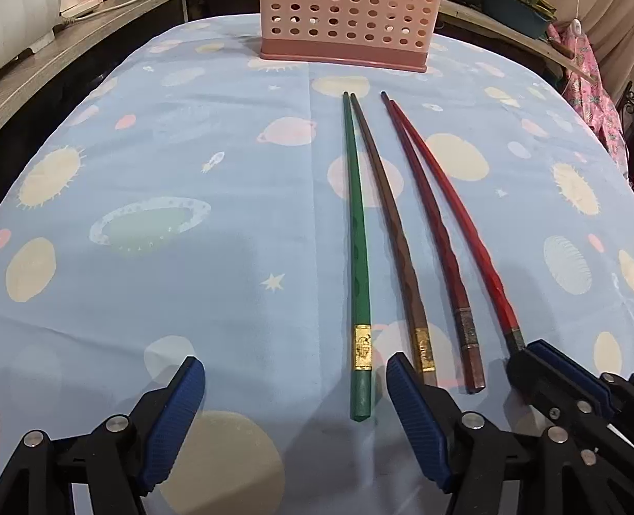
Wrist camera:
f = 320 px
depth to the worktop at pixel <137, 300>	13 centimetres
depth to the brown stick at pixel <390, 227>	17 centimetres
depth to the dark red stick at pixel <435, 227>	17 centimetres
